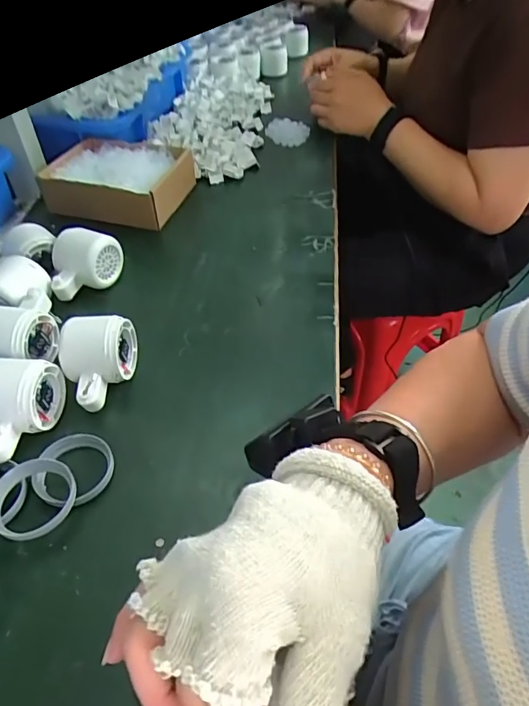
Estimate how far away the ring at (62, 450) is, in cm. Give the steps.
Endpoints: (31, 475), (112, 475)
Real size ≈ 6.3 cm
Size in the image = 112 - 31 = 81 px
Focal length ≈ 480 px
Depth = focal length × real size / size in the image = 480 × 6.3 / 81 = 37.3 cm
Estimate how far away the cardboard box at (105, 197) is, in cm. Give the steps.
Endpoints: (40, 170), (190, 193)
Real size ≈ 20.6 cm
Size in the image = √((190 - 40)² + (193 - 170)²) = 152 px
Depth = focal length × real size / size in the image = 480 × 20.6 / 152 = 65.1 cm
